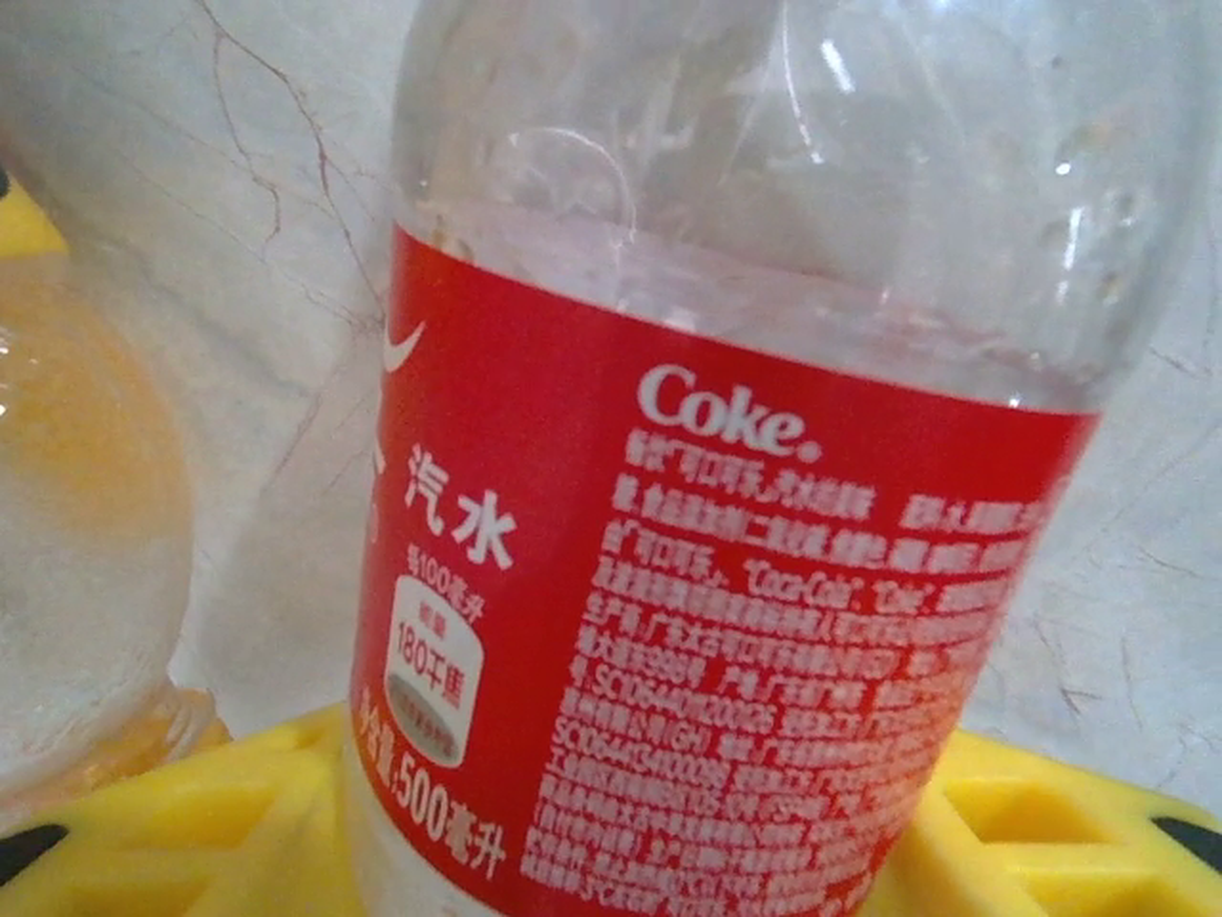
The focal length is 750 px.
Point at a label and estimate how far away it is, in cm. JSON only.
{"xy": [690, 581], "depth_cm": 4.6}
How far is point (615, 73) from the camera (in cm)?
8.4
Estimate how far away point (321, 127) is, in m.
0.10
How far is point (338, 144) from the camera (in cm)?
9.6
